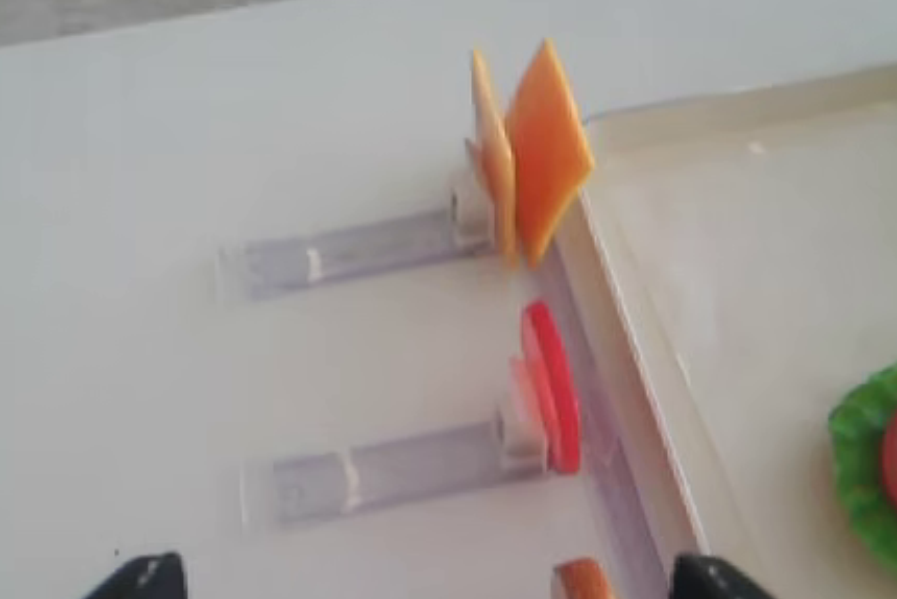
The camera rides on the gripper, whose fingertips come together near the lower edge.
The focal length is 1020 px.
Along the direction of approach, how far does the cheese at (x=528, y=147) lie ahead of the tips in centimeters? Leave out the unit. 42.0
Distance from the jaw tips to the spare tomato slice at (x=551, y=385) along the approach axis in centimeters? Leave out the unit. 28.8
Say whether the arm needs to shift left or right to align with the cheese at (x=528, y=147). right
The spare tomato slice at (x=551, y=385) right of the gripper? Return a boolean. true
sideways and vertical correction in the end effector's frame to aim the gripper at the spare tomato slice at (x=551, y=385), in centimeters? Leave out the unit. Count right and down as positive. 5.8, 9.5
